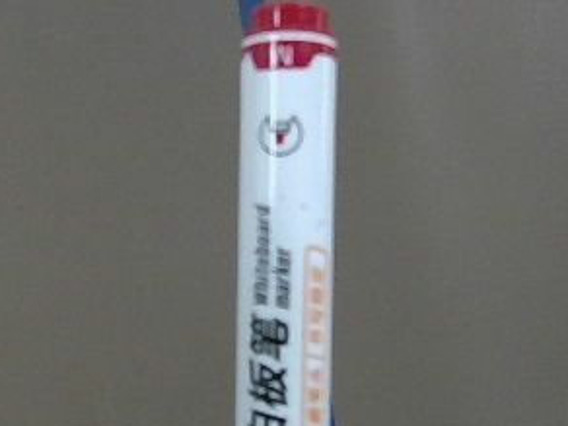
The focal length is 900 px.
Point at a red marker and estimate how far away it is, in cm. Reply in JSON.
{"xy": [290, 45], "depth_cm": 11.4}
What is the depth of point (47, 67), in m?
0.33
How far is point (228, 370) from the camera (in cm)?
32.5
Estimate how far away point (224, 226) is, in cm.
32.8
